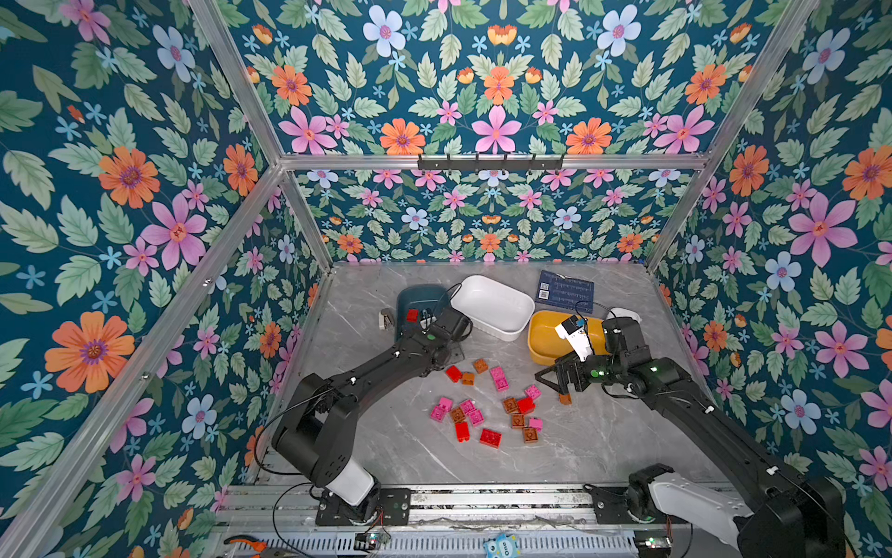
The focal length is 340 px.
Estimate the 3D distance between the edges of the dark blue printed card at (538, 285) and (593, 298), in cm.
18.1
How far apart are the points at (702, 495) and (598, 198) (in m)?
0.808
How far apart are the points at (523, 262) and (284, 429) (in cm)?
95.6
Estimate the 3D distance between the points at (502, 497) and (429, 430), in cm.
23.2
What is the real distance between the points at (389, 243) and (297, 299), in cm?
34.5
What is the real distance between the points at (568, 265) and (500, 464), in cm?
71.6
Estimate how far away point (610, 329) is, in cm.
63.8
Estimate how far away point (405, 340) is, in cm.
61.6
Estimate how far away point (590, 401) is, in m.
0.908
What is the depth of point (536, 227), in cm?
114.5
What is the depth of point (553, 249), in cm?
121.0
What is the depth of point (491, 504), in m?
0.765
